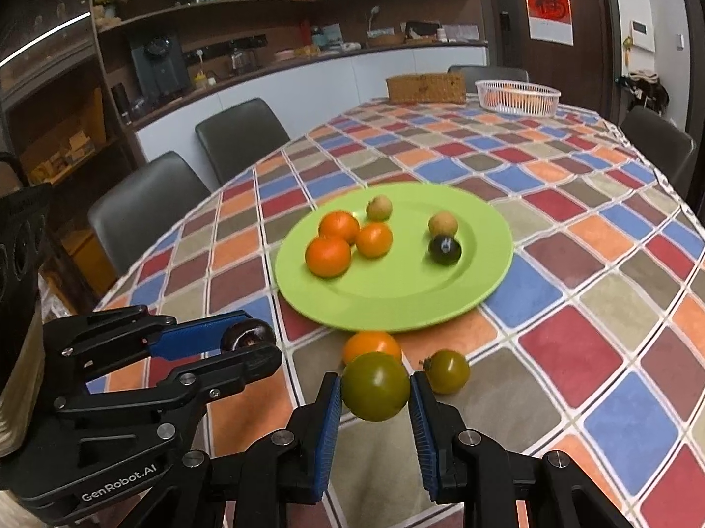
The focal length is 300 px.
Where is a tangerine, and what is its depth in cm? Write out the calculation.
Pixel: (327, 254)
Edge pixels: (305, 255), (350, 259)
Size in pixels = sqrt((350 - 305)**2 + (259 - 255)**2) = 45 px
Real size ~ 4.0 cm
Depth = focal length * real size / size in pixels = 300 * 4.0 / 45 = 26.7 cm
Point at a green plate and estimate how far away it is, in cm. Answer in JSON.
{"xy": [401, 290], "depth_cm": 24.8}
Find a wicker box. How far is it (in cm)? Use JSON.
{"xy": [407, 88], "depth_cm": 81.0}
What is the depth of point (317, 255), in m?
0.253
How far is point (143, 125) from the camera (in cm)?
65.7
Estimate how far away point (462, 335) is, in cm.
21.2
